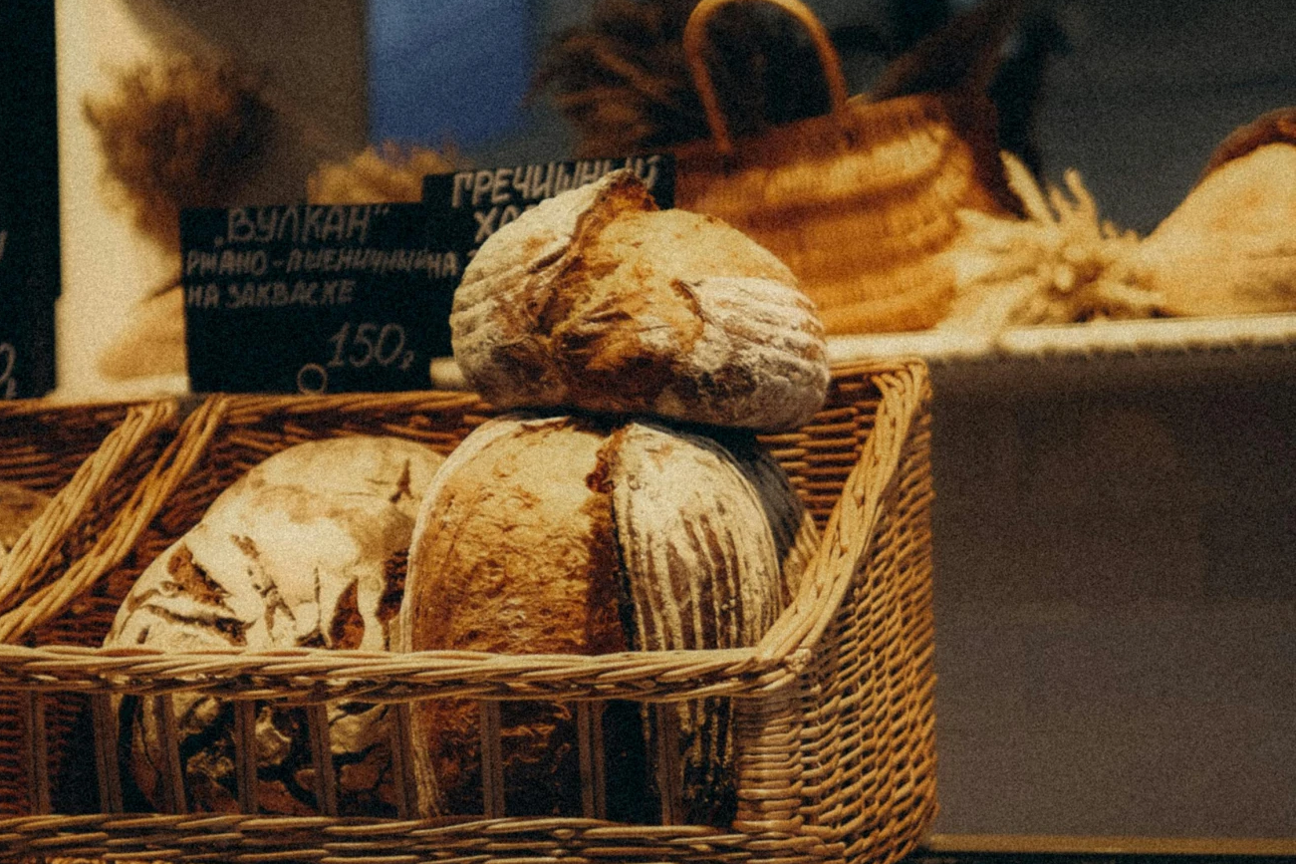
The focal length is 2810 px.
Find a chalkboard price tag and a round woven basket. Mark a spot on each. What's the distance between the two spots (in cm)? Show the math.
Chalkboard price tag: pixel (313, 298), depth ≈ 177.0 cm
Round woven basket: pixel (849, 183), depth ≈ 182.0 cm
Difference across the image ≈ 35.1 cm
Depth difference = 182.0 - 177.0 = 5.0 cm
Distance = √(difference across the image² + depth difference²) = √(35.1² + 5.0²) = 35.5 cm
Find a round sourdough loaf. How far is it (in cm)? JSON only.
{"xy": [589, 596], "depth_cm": 134.8}
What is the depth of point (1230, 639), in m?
2.046
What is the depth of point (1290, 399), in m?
2.016
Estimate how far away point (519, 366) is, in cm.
143.1
